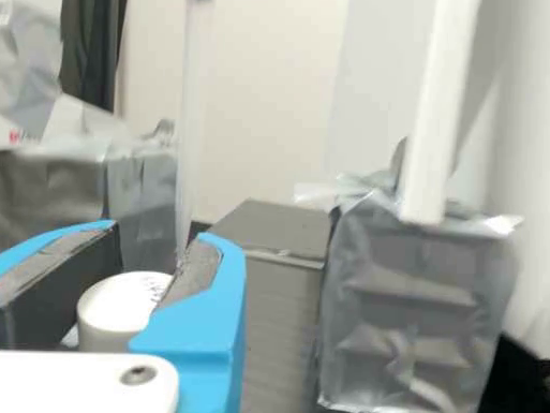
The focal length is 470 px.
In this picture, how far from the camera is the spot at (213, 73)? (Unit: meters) 1.182 m.
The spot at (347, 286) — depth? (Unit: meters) 0.247 m.
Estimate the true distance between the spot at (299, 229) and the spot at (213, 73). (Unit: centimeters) 69.6 cm.
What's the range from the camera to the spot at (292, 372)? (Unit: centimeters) 29.0 cm.
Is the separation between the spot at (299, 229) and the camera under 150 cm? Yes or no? Yes.
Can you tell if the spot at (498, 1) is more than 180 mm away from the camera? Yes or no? Yes.
